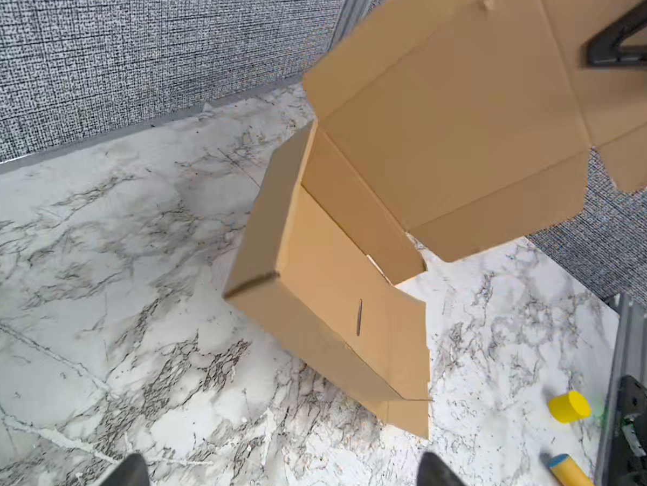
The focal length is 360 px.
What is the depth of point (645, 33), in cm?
21.9
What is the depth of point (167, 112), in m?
0.575
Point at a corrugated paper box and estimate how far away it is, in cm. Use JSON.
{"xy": [463, 108], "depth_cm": 26.4}
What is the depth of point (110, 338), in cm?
34.7
